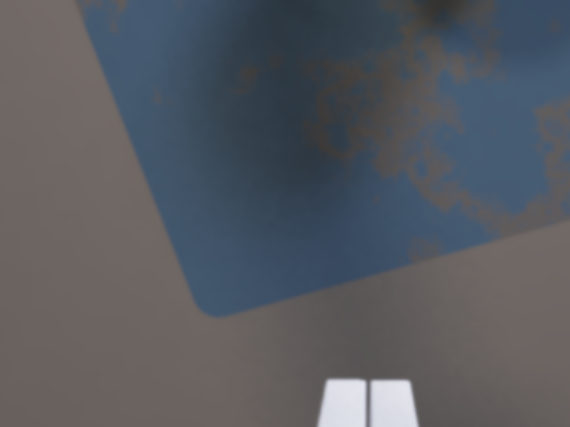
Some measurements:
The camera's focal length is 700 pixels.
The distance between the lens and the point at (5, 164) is 0.36 m.
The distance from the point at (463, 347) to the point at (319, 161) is 0.12 m.
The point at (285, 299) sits 0.36 m from the camera.
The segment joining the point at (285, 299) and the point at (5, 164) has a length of 0.16 m.
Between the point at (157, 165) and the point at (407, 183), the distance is 0.12 m.
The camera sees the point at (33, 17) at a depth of 0.34 m.
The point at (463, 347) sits 0.35 m from the camera.
